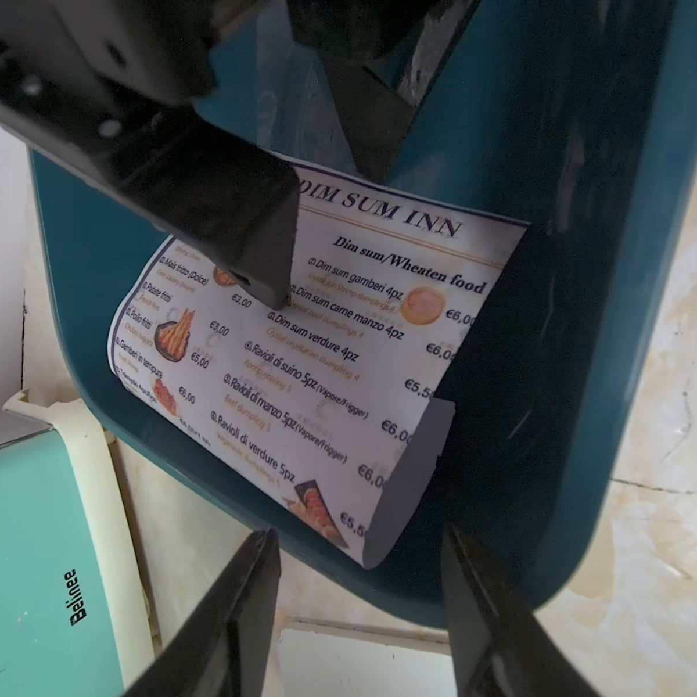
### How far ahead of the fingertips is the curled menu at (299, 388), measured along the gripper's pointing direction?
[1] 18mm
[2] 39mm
[2] 39mm

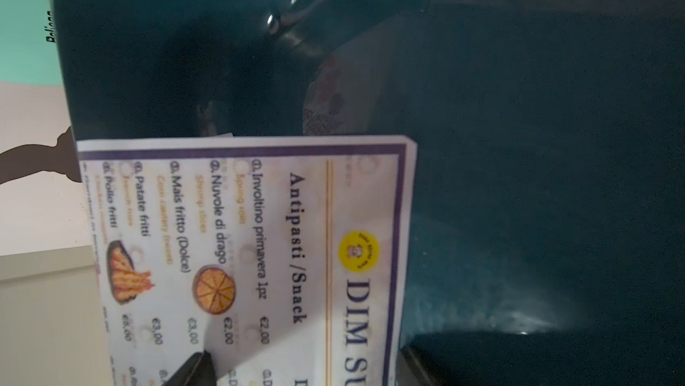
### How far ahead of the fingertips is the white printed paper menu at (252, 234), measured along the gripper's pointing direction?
8mm

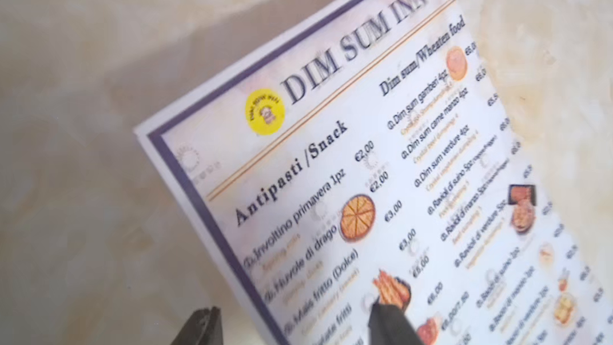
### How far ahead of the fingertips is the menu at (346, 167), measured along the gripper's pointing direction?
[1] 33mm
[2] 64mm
[2] 64mm

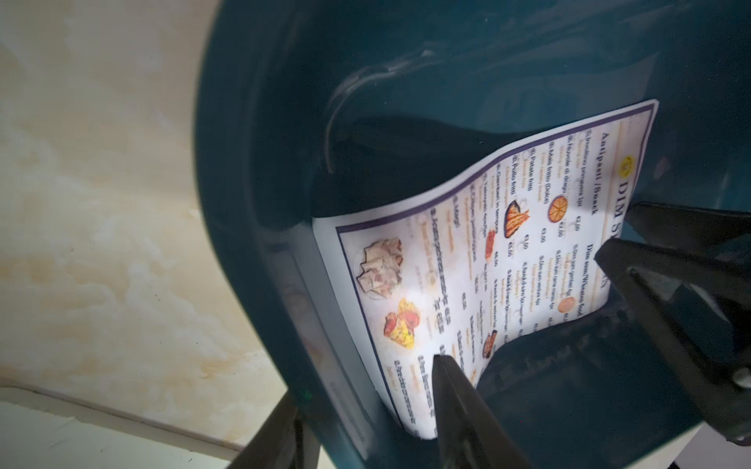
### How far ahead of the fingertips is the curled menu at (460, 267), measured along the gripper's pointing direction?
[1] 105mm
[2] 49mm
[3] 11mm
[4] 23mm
[2] 49mm

